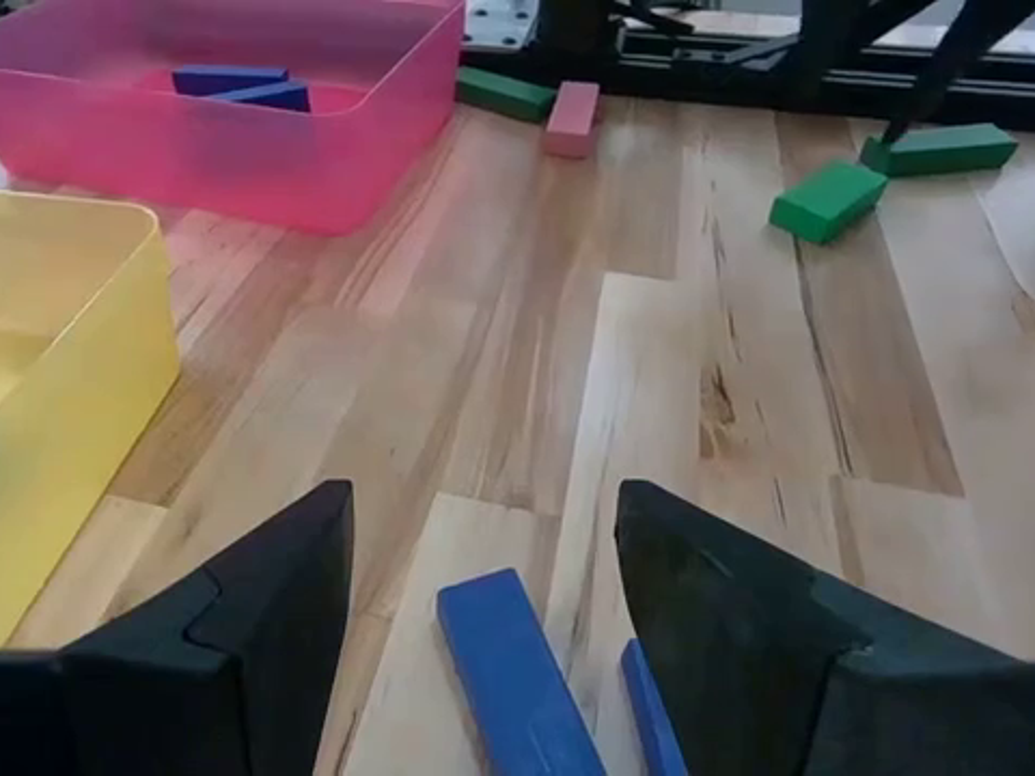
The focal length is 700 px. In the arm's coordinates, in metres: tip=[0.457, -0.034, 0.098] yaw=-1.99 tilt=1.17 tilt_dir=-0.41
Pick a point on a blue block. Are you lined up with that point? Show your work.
Blue block: pixel (537, 740)
Spot straight below the gripper: (481, 742)
Gap right in the picture ~ 0.013 m
Gap up in the picture ~ 0.000 m
Picture right, in the arm's axes = (cos(yaw), sin(yaw)) = (cos(-1.99), sin(-1.99)) = (-0.407, -0.913)
Picture up, in the arm's axes = (-sin(yaw), cos(yaw)) = (0.913, -0.407)
Move = gap right * picture right + gap up * picture up = 0.013 * (-0.407, -0.913) + 0.000 * (0.913, -0.407) = (-0.005, -0.012) m
Goal = tip + move = (0.457, -0.034) + (-0.005, -0.012) = (0.452, -0.046) m
Distance to move = sqrt((-0.005)**2 + (-0.012)**2) = 0.013 m
Lined up (within 0.02 m)? 0.013 < 0.02, so yes
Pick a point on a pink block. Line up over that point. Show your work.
Pink block: pixel (570, 136)
Spot straight below the gripper: (481, 742)
Gap right in the picture ~ 0.067 m
Gap up in the picture ~ 0.329 m
Picture right, in the arm's axes = (cos(yaw), sin(yaw)) = (cos(-1.99), sin(-1.99)) = (-0.407, -0.913)
Picture up, in the arm's axes = (-sin(yaw), cos(yaw)) = (0.913, -0.407)
Move = gap right * picture right + gap up * picture up = 0.067 * (-0.407, -0.913) + 0.329 * (0.913, -0.407) = (0.273, -0.195) m
Goal = tip + move = (0.457, -0.034) + (0.273, -0.195) = (0.730, -0.229) m
Distance to move = sqrt(0.273**2 + (-0.195)**2) = 0.335 m
Lined up before the move (within 0.02 m)? 0.335 >= 0.02, so no
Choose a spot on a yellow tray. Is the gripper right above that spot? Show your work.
Yellow tray: pixel (5, 283)
Spot straight below the gripper: (481, 742)
Gap right in the picture ~ -0.192 m
Gap up in the picture ~ 0.178 m
Picture right, in the arm's axes = (cos(yaw), sin(yaw)) = (cos(-1.99), sin(-1.99)) = (-0.407, -0.913)
Picture up, in the arm's axes = (-sin(yaw), cos(yaw)) = (0.913, -0.407)
Move = gap right * picture right + gap up * picture up = -0.192 * (-0.407, -0.913) + 0.178 * (0.913, -0.407) = (0.241, 0.103) m
Goal = tip + move = (0.457, -0.034) + (0.241, 0.103) = (0.698, 0.069) m
Distance to move = sqrt(0.241**2 + 0.103**2) = 0.262 m
Lined up (within 0.02 m)? 0.262 >= 0.02, so no
